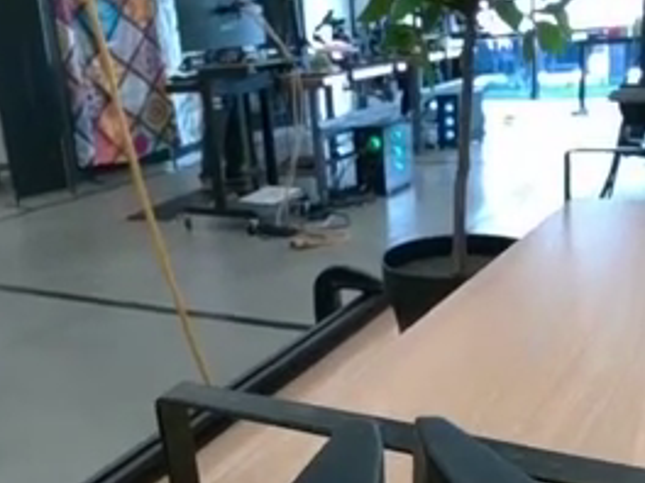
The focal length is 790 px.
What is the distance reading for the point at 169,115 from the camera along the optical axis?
5173 mm

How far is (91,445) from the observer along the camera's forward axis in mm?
2400

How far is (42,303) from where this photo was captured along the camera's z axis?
3819 millimetres

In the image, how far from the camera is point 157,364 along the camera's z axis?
9.713ft

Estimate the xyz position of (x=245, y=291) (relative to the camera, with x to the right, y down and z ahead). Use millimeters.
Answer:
(-349, 232, 3583)

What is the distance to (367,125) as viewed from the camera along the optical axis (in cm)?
501.2

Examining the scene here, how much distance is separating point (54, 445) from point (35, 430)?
0.476 feet

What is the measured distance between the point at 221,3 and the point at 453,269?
4596 millimetres

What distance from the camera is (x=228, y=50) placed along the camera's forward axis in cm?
497.9

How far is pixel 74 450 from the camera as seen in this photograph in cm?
237.3

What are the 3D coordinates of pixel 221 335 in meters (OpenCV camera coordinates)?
(-0.406, 0.380, 3.151)

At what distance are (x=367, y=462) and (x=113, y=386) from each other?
9.363 ft

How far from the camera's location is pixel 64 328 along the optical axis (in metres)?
3.437

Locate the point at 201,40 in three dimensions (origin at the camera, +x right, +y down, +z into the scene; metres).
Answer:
(-0.742, -1.224, 4.952)

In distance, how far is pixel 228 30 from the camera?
495.4 cm
